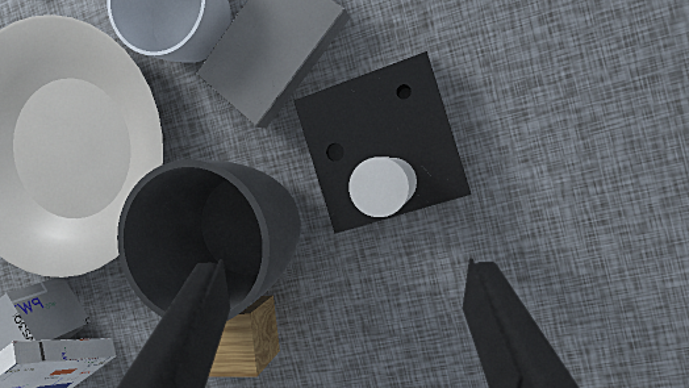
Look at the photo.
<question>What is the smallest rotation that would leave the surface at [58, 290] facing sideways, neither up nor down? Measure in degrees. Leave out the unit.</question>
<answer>0</answer>
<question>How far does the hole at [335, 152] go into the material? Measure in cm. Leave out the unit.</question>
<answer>0.6</answer>
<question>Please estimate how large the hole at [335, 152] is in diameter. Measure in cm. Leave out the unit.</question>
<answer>1.1</answer>
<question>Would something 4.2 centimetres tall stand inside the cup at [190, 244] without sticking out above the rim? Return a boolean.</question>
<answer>True</answer>
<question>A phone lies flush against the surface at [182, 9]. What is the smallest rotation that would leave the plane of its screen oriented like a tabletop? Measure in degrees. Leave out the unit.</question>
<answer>0</answer>
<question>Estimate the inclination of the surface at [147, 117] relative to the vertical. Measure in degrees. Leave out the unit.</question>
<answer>59</answer>
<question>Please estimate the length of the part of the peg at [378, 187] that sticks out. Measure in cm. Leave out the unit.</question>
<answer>5.7</answer>
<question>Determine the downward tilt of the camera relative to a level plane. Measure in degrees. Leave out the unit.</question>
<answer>77</answer>
